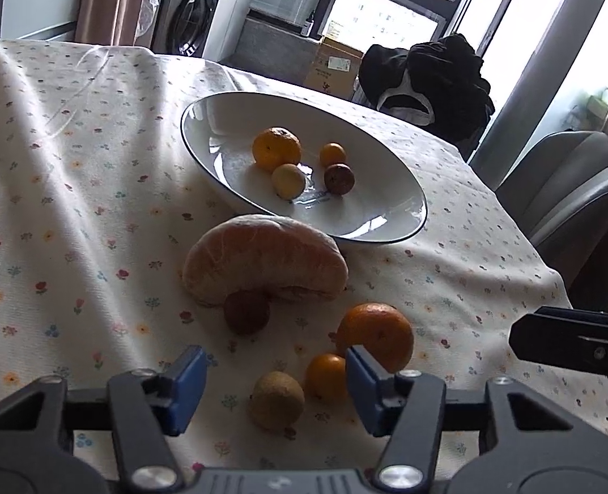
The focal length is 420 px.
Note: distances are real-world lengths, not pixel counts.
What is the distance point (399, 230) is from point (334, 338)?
0.345 ft

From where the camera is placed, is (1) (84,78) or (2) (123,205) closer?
(2) (123,205)

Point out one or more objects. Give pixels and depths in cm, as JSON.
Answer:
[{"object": "brown longan", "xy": [276, 400], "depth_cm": 18.3}]

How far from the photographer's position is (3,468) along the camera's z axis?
0.048 metres

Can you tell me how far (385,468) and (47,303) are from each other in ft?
0.635

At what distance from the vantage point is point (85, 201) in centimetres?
25.2

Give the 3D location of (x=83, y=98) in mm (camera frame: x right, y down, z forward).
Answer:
(-210, -144, 346)

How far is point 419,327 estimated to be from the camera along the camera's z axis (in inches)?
11.26

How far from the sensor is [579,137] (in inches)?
42.93

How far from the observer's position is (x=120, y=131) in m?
0.324

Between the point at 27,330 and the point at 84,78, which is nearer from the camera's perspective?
the point at 27,330

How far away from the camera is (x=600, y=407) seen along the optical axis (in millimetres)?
298

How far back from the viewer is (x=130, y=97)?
37.9 centimetres

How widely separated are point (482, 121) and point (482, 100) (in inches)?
2.69

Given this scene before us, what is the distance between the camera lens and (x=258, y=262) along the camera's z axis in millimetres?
227

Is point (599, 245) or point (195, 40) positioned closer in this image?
point (599, 245)

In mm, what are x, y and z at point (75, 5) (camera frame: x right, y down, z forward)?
(-637, -697, 924)

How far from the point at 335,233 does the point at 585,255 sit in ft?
4.120
